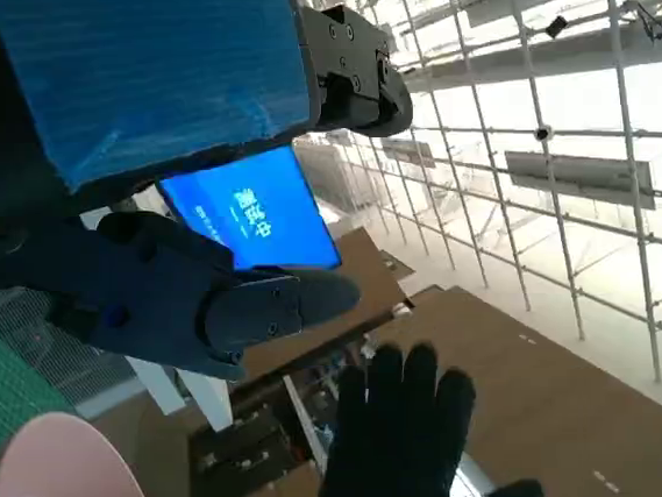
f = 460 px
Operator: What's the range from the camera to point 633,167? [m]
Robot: 2.92 meters.
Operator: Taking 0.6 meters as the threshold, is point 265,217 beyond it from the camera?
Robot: Yes.
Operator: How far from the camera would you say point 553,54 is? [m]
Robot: 2.98 meters.
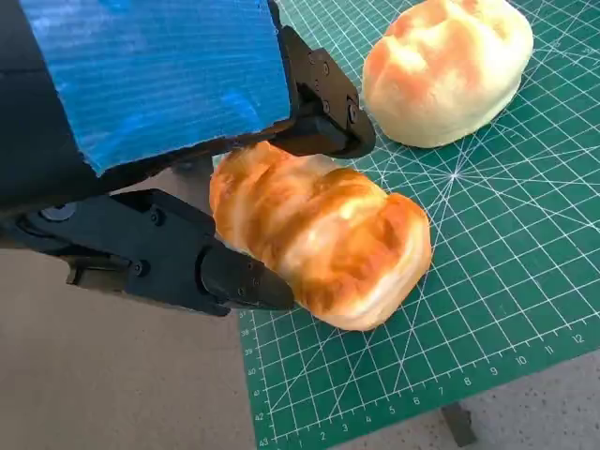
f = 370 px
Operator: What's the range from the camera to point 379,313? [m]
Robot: 0.13 meters.
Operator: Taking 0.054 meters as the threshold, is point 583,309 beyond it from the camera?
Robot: Yes.
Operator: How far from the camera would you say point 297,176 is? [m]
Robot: 0.14 meters.
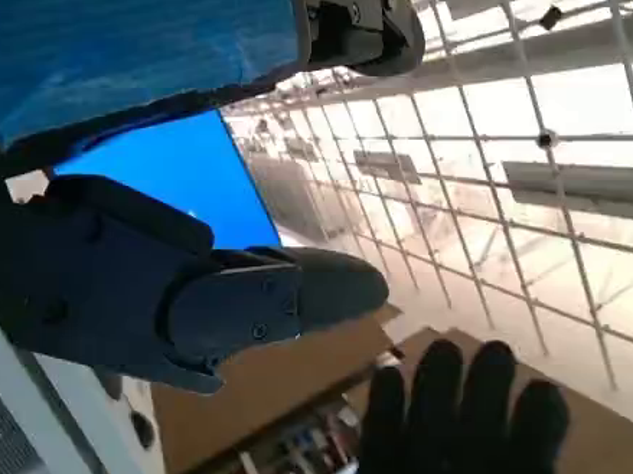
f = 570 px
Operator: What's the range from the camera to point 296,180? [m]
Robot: 6.15 meters.
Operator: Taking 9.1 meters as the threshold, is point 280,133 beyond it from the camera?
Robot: No.
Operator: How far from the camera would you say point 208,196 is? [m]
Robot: 1.27 meters.
